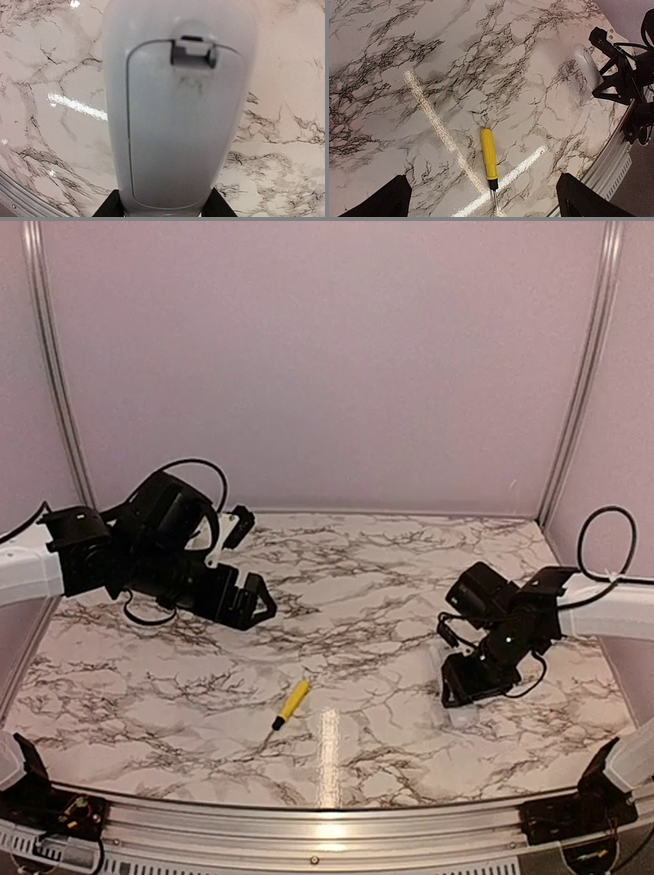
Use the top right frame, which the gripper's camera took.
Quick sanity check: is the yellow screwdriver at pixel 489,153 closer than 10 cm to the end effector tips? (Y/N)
N
